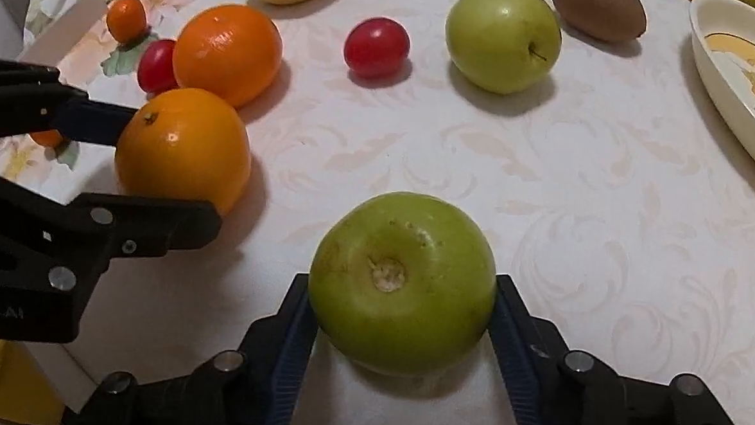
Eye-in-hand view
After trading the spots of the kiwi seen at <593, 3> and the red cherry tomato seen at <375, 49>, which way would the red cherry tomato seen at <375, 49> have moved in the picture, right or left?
right

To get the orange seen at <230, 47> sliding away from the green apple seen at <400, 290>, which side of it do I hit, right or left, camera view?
right

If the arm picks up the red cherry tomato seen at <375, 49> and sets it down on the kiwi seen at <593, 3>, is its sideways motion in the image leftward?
no

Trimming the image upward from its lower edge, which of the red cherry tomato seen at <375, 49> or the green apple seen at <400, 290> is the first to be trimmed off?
the green apple

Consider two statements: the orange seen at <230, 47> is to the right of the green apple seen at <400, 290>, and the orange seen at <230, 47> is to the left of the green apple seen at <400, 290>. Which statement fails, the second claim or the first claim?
the first claim

